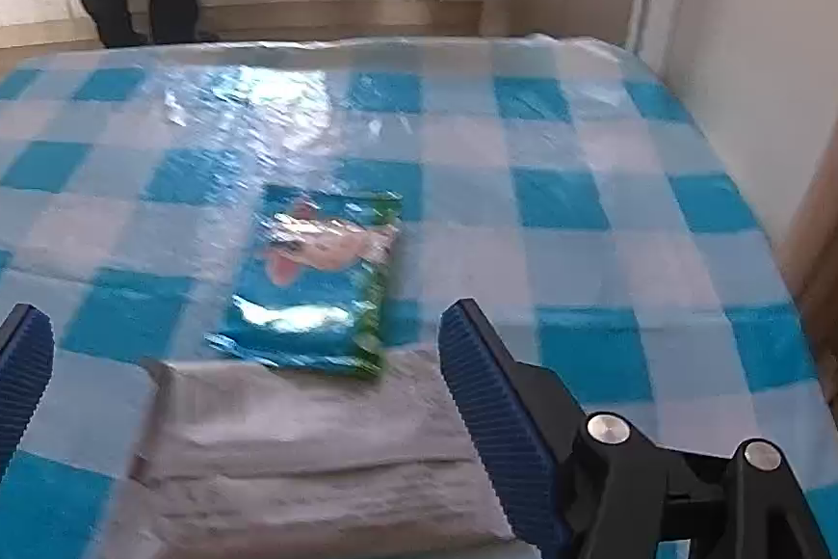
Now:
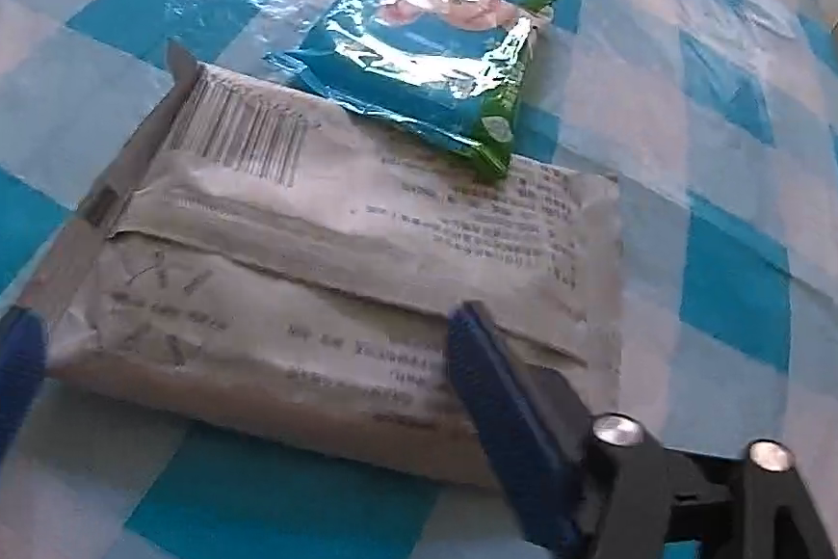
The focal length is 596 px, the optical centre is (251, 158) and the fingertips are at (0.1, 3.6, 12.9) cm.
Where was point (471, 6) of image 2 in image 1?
[334, 247]
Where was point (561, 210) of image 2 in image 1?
[425, 374]
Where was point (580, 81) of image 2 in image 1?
[429, 263]
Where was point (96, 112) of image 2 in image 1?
[105, 407]
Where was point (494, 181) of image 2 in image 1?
[374, 377]
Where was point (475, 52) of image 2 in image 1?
[343, 288]
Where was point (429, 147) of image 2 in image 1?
[325, 373]
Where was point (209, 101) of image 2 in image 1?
[180, 388]
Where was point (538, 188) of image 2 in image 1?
[406, 367]
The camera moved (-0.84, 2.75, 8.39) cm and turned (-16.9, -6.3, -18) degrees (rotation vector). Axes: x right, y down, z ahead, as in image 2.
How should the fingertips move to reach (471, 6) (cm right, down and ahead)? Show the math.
In image 1: (334, 247)
Lens distortion: too large to triangulate
Depth ~ 19.1 cm
Right of the camera ~ 7.6 cm
Down from the camera ~ -5.2 cm
From the fingertips = (right, down, depth) - fingertips = (7.6, -5.2, 19.1) - (0.1, 3.6, 12.9) = (7.5, -8.8, 6.2) cm
Between the fingers? no
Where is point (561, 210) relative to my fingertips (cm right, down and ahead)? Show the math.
In image 1: (425, 374)
Lens distortion: too large to triangulate
Depth ~ 14.5 cm
Right of the camera ~ 8.4 cm
Down from the camera ~ 1.4 cm
From the fingertips = (right, down, depth) - fingertips = (8.4, 1.4, 14.5) - (0.1, 3.6, 12.9) = (8.3, -2.2, 1.6) cm
Between the fingers? no
